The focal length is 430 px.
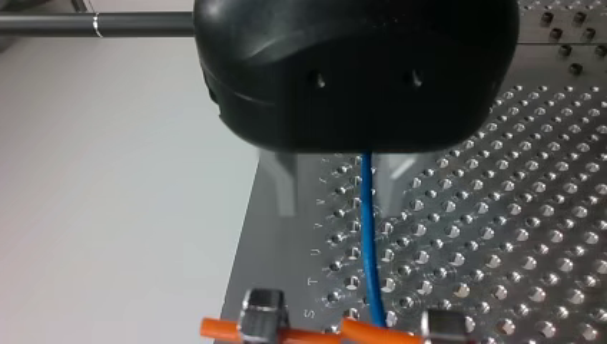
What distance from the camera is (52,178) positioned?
348mm

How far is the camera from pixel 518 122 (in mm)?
333

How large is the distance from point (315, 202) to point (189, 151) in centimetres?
12.8

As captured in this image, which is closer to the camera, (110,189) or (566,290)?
(566,290)

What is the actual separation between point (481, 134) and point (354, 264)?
15.0 centimetres

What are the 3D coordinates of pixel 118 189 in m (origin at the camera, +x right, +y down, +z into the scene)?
(-0.145, 0.003, 0.334)

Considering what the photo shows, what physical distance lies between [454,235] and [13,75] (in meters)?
0.477

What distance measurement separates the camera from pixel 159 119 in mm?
388

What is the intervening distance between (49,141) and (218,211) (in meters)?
0.186

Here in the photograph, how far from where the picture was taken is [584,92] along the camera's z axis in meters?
0.352

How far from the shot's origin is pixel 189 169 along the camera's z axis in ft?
1.124

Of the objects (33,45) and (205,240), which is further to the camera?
(33,45)

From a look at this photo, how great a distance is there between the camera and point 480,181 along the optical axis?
0.295 m

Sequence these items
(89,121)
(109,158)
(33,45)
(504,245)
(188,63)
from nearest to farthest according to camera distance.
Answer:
(504,245) < (109,158) < (89,121) < (188,63) < (33,45)

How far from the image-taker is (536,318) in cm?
23.0

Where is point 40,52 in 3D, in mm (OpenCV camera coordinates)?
(-306, -152, 499)

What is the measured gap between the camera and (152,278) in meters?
0.276

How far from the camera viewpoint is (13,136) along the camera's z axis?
39.2 centimetres

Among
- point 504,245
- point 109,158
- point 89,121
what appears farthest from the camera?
point 89,121

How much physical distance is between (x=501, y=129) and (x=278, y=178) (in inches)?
6.76

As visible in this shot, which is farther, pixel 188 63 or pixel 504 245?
pixel 188 63

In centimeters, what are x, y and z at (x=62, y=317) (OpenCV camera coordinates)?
(-14.8, 7.9, 26.2)

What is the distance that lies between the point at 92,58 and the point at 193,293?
0.338m
